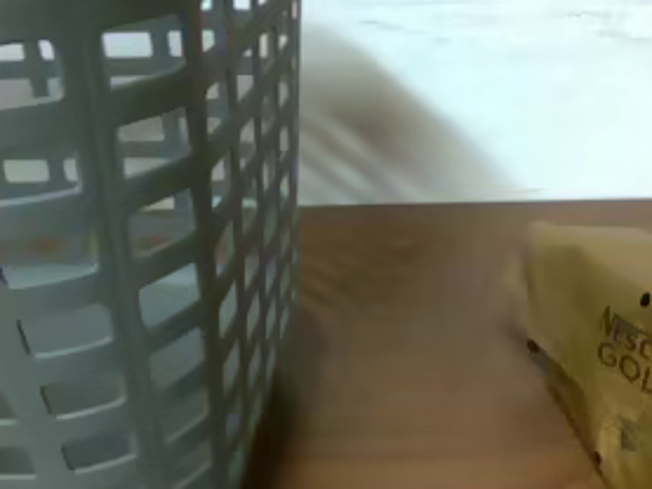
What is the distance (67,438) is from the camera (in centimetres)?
22.5

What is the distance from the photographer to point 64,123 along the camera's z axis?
0.178m

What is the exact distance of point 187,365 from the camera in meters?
0.247

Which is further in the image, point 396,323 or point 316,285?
point 316,285

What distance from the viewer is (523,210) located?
0.601m

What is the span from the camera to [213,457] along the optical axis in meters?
0.266

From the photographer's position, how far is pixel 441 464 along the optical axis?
0.349 metres

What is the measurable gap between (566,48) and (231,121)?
39.8cm

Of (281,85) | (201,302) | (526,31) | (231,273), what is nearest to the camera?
(201,302)

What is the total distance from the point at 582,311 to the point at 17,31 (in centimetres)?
25.9

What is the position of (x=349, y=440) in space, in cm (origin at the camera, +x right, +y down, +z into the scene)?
(1.2, 9.7, 37.0)

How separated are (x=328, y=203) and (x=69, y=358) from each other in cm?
43.9

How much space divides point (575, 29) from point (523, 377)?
285 mm

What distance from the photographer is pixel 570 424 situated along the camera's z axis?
367mm

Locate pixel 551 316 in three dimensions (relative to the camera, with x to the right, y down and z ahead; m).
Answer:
(0.111, 0.035, 0.367)

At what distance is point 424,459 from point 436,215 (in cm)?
28.2

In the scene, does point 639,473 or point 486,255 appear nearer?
point 639,473

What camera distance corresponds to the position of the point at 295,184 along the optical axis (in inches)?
14.93

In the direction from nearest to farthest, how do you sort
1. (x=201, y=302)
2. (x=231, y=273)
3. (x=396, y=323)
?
1. (x=201, y=302)
2. (x=231, y=273)
3. (x=396, y=323)

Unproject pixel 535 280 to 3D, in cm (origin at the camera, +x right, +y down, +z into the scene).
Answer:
(10.9, 1.9, 38.9)

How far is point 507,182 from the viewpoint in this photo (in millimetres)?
616

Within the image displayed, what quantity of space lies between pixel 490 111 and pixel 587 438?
0.314 metres

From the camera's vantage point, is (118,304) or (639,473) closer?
(118,304)
